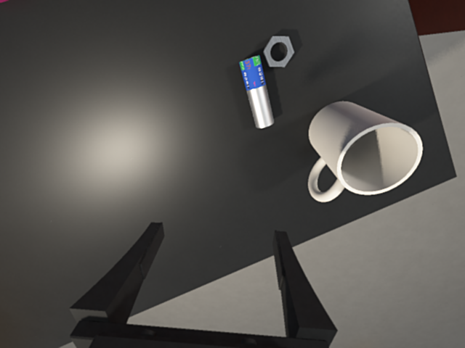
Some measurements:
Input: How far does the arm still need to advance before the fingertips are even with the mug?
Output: roughly 124 mm
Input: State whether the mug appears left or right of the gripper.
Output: right
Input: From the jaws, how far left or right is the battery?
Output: 27 mm to the right
